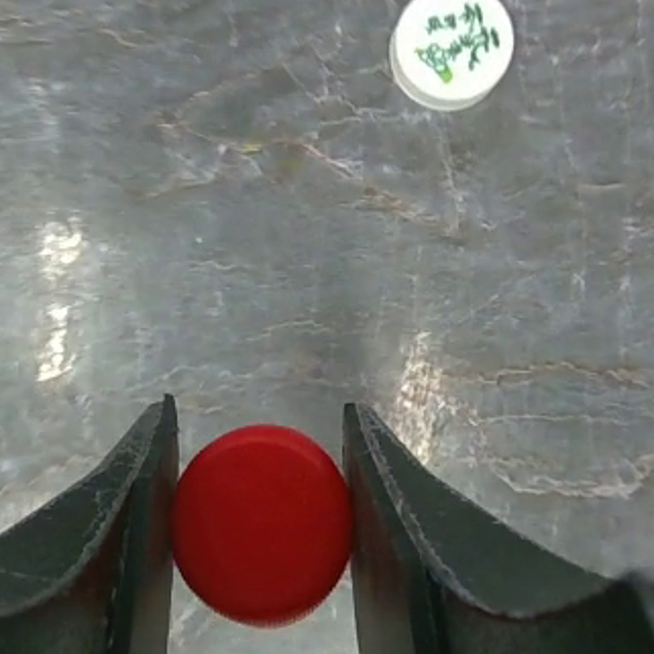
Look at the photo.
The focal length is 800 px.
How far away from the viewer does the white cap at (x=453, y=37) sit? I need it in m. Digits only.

0.197

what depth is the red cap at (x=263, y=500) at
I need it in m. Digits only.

0.129

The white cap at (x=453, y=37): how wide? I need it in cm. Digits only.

3.1

